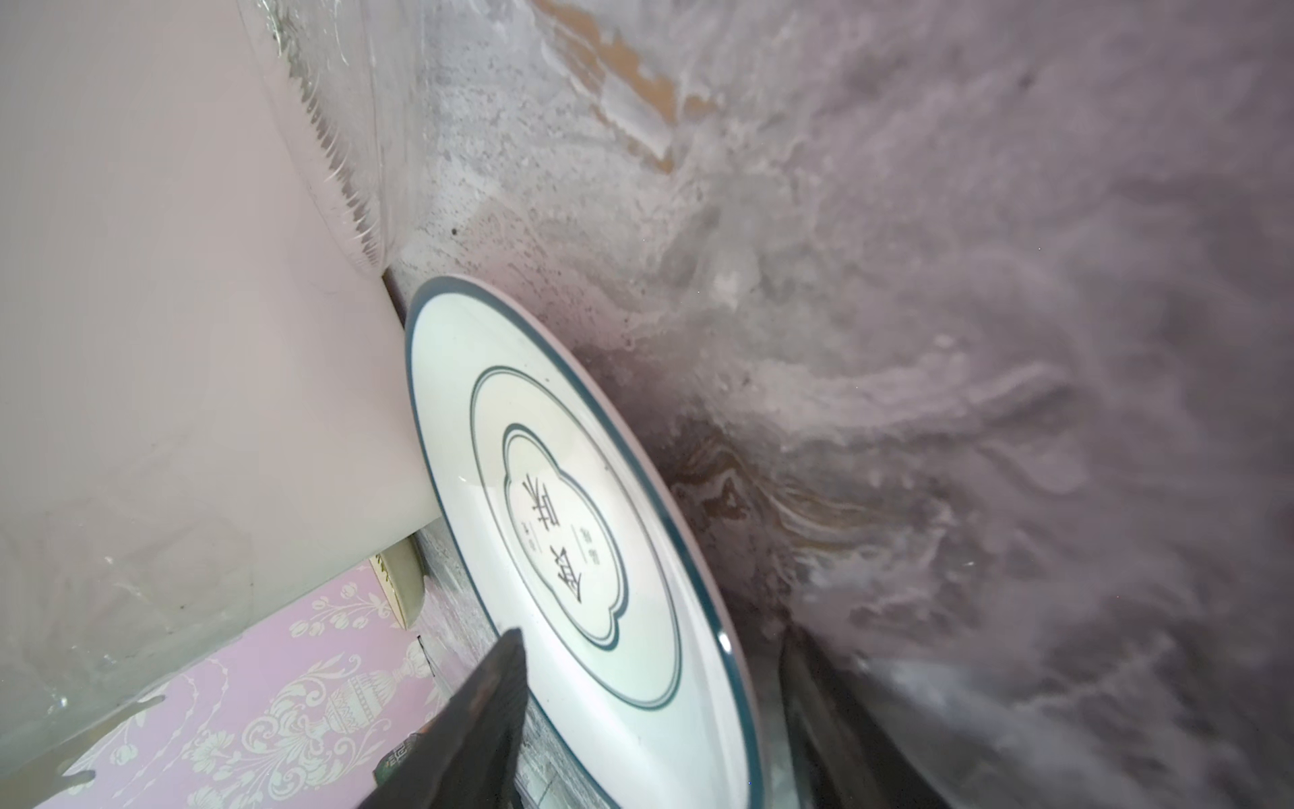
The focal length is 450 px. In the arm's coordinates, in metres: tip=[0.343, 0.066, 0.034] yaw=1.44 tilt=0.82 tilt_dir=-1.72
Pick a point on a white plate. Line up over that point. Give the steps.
White plate: at (577, 546)
Spot straight below the gripper: (716, 588)
Offset right in the picture ≈ -0.048 m
Offset up in the picture ≈ -0.015 m, after correcting for the viewing angle (in raw pixels, the point is above the landing spot)
Picture right, in the arm's axes = (cos(yaw), sin(yaw)) = (cos(1.44), sin(1.44)) = (0.130, 0.991)
Picture up, in the arm's axes = (-sin(yaw), cos(yaw)) = (-0.991, 0.130)
Move = offset right × picture right + offset up × picture up = -0.048 × (0.130, 0.991) + (-0.015) × (-0.991, 0.130) = (0.009, -0.050) m
Target = tip + move = (0.343, 0.066) + (0.009, -0.050) = (0.352, 0.016) m
Distance to move = √(0.009² + (-0.050)²) = 0.051 m
Lined up to begin with (within 0.02 m)? 0.051 ≥ 0.02, so no
